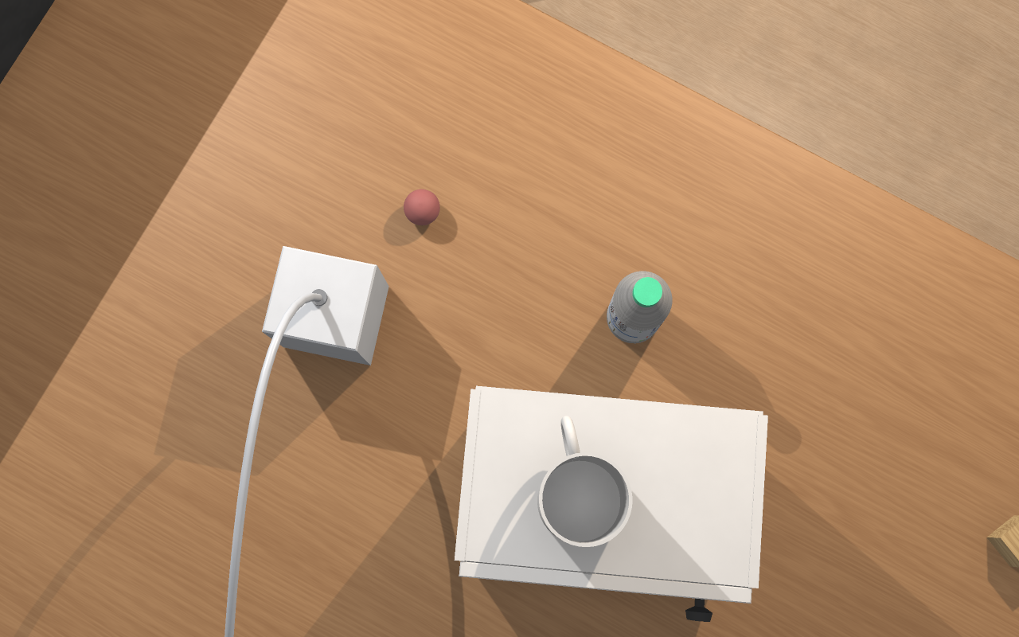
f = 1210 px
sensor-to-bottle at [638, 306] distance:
1.28 meters
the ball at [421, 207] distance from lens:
1.40 meters
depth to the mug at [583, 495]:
1.13 meters
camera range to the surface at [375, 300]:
1.34 meters
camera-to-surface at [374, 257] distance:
1.43 meters
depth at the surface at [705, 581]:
1.12 meters
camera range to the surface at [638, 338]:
1.37 meters
